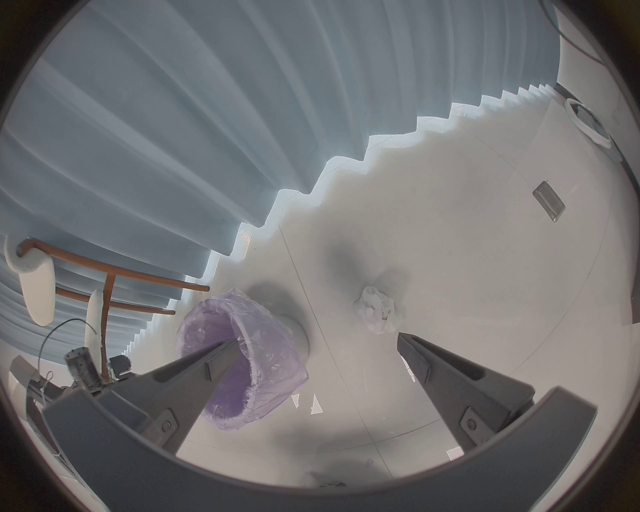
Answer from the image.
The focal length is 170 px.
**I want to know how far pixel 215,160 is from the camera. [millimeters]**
The depth is 364 millimeters.

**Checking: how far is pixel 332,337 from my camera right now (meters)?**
Around 0.416 meters.

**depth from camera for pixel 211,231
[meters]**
The depth is 0.526 meters.

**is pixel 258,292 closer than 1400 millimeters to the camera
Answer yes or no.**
Yes.

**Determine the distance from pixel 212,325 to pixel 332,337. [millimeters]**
They're about 287 millimeters apart.

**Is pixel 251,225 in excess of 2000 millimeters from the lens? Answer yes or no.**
No.

